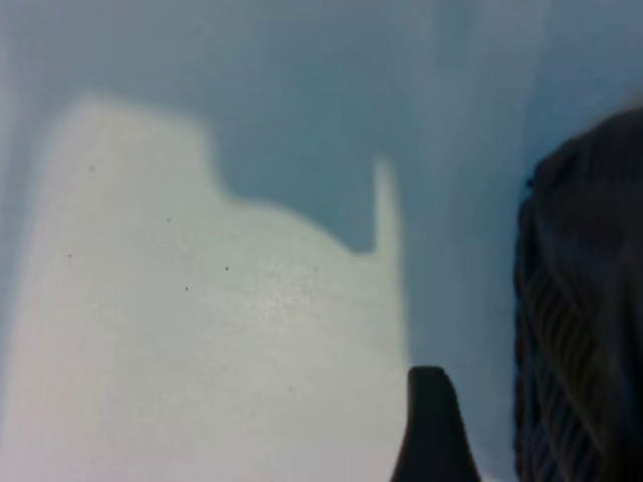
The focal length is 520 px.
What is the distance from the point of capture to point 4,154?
89 mm

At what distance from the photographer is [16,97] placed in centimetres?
8.6

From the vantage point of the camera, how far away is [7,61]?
0.084 metres
